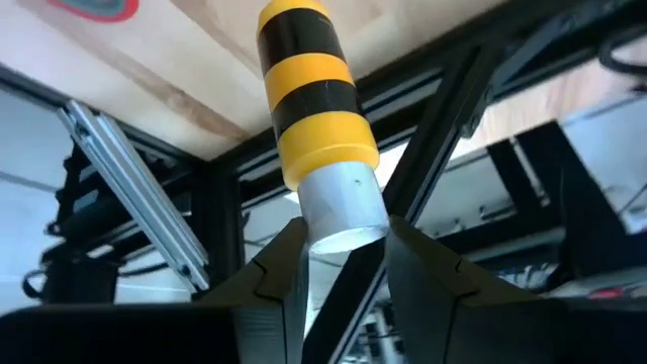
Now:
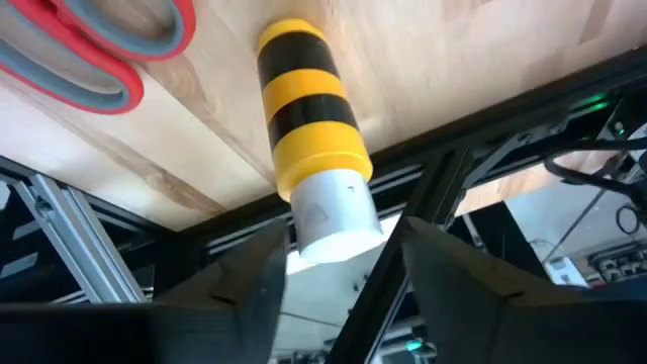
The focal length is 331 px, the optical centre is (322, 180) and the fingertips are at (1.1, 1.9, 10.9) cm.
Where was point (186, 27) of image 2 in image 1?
out of view
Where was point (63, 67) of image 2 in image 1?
out of view
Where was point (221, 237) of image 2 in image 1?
[248, 161]
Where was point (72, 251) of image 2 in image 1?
[119, 182]
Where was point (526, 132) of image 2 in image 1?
[569, 12]
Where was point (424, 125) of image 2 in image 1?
[446, 22]
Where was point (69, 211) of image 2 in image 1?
[107, 140]
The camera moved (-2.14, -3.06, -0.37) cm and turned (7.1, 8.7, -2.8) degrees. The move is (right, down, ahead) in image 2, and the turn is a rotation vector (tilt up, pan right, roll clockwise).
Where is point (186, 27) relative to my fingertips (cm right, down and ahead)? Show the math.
Match in image 1: out of view, so can't triangulate
Depth by eye: about 12.8 cm
Right of the camera = (x - centre x) * depth / focal length = (186 - 322) * 12.8 / 331 = -5.3 cm
Down from the camera = (y - centre y) * depth / focal length = (27 - 180) * 12.8 / 331 = -5.9 cm
Offset = (right, down, depth) - fingertips = (-5.3, -5.9, 12.8) - (1.1, 1.9, 10.9) = (-6.4, -7.8, 1.9) cm
Between the fingers? no
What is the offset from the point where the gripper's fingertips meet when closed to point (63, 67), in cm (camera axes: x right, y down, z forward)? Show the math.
Match in image 1: out of view, so can't triangulate
Depth by eye: about 13.7 cm
Right of the camera: about -10.9 cm
Down from the camera: about -4.7 cm
Offset = (right, down, depth) - fingertips = (-10.9, -4.7, 13.7) - (1.1, 1.9, 10.9) = (-12.0, -6.6, 2.8) cm
Between the fingers? no
